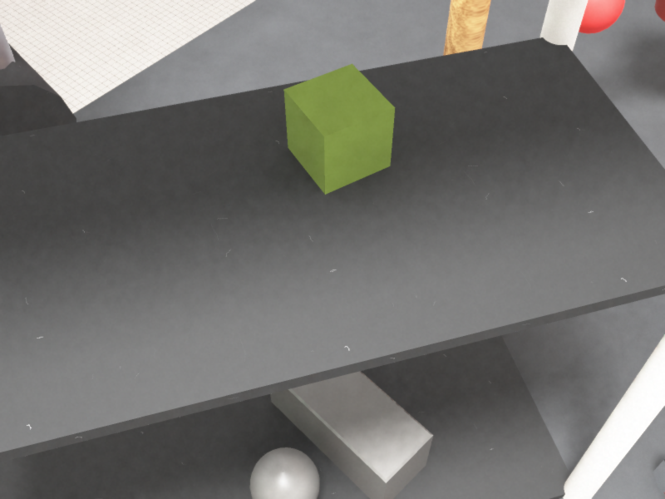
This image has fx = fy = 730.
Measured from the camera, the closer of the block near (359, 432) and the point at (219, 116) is the point at (219, 116).
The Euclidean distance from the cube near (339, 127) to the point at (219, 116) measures 7.7 centimetres.
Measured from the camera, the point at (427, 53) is 75.5 centimetres away.
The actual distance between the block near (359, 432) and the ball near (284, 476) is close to 5.1 centimetres.
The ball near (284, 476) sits 42.8 centimetres from the camera.
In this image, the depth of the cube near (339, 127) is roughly 28.0 centimetres.
